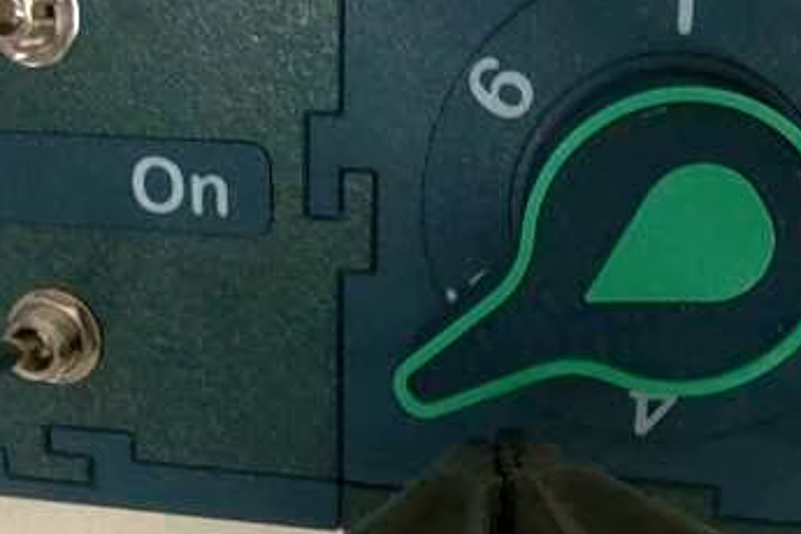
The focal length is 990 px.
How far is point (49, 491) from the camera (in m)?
0.177
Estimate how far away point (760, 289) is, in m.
0.129
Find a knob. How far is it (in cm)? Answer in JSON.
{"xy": [716, 235], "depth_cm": 12.6}
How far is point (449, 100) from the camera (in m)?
0.147
